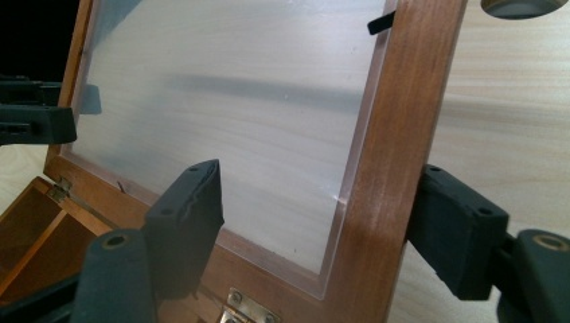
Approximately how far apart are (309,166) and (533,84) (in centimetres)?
13.8

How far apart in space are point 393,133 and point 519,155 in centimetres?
11.7

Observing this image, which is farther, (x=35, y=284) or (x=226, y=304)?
(x=35, y=284)

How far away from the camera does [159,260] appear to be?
6.7 centimetres

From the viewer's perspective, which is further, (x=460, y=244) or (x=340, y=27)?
(x=340, y=27)

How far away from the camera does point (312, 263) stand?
0.522 feet

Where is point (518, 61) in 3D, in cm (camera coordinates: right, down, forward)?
(14.4, -6.2, 17.9)

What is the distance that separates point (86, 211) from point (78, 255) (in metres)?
0.038

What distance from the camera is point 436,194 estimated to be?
72 mm

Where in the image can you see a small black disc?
(516, 4)

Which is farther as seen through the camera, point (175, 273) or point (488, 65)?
point (488, 65)

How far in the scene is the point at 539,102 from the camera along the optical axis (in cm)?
16.1

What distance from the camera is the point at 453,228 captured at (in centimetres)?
6.6

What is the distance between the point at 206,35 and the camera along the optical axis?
1.150 ft

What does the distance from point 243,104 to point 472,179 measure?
178 mm

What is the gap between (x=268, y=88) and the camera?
0.834 ft

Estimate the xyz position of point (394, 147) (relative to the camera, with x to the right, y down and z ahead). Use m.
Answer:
(0.029, -0.004, 0.078)

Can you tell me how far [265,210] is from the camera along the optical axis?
0.189 meters
